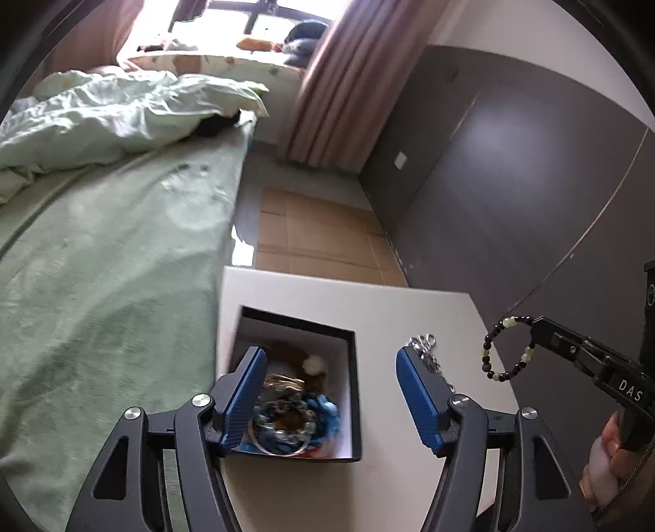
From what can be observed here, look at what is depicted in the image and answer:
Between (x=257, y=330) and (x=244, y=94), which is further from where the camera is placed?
(x=244, y=94)

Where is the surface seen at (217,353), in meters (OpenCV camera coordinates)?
(-0.105, 0.065, 0.216)

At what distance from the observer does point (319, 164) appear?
152.2 centimetres

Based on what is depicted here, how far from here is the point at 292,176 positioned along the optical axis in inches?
56.28

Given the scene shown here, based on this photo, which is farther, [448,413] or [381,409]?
[381,409]

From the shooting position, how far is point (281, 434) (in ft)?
0.54

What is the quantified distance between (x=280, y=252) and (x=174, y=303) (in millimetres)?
765

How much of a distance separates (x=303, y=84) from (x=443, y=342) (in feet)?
4.79

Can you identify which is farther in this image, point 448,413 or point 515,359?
point 515,359

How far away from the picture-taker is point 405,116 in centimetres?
120.6

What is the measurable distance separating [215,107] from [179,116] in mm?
114

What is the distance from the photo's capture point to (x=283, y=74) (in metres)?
1.09

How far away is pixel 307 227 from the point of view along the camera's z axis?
3.755ft

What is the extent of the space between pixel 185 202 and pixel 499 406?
58.6 centimetres

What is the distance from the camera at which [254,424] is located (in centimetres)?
16.8

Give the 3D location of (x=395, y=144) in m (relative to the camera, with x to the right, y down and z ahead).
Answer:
(0.393, -0.830, 1.294)

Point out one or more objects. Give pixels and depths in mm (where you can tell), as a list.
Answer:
- dark wall (512,184): 641 mm
- black jewelry box (299,323): 210 mm
- white table (369,303): 336 mm
- bed (102,246)
- silver chain (426,348)

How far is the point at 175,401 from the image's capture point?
6.69 inches
